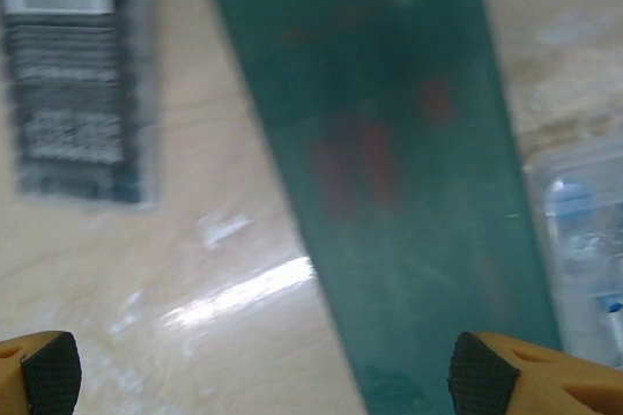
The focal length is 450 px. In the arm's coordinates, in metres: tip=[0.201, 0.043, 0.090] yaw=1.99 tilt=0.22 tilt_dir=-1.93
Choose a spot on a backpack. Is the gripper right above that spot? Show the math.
Backpack: at (587, 250)
Spot straight below the gripper: (302, 226)
Error right in the image ≈ 0.099 m
Error up in the image ≈ -0.005 m
Image right, in the arm's axes = (cos(yaw), sin(yaw)) = (cos(1.99), sin(1.99)) = (-0.407, 0.913)
Image up, in the arm's axes = (-sin(yaw), cos(yaw)) = (-0.913, -0.407)
Move = error right * image right + error up * image up = 0.099 * (-0.407, 0.913) + (-0.005) * (-0.913, -0.407) = (-0.036, 0.092) m
New position = tip + move = (0.201, 0.043) + (-0.036, 0.092) = (0.165, 0.135) m
Distance to move = sqrt((-0.036)^2 + 0.092^2) = 0.099 m
Lined up (within 0.02 m)? 0.099 >= 0.02, so no
